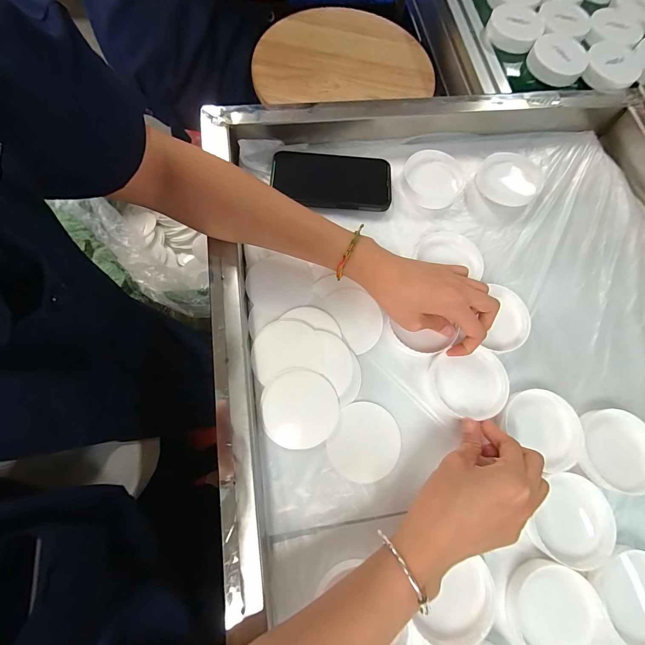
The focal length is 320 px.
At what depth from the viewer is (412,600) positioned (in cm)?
22.4

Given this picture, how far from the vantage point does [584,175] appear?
0.45 metres

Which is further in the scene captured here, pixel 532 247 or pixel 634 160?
pixel 634 160

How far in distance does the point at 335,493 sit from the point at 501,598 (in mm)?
171

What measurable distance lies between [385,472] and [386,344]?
127mm

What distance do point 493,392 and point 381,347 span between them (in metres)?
0.12

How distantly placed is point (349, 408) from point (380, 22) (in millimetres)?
629

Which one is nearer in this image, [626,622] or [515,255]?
[626,622]

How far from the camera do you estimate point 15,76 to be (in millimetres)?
168

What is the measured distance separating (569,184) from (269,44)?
0.50 m

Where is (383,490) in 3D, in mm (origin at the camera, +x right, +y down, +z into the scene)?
(59, 160, 309)

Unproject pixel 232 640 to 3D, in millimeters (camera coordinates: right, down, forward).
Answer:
(-63, 223, 228)

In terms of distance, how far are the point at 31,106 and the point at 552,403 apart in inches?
18.54

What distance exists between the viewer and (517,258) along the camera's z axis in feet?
1.30

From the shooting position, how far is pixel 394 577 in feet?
0.75

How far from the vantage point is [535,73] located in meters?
0.47

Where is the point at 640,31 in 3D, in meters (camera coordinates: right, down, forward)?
(0.473, -0.434, 0.483)

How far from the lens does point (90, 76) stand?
0.691 feet

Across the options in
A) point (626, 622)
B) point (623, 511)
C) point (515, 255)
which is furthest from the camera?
point (515, 255)

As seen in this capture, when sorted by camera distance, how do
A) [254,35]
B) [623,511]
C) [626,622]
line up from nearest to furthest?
[626,622] → [623,511] → [254,35]

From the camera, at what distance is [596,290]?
0.39 meters

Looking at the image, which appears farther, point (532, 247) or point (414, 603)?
point (532, 247)

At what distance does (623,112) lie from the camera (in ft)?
1.49
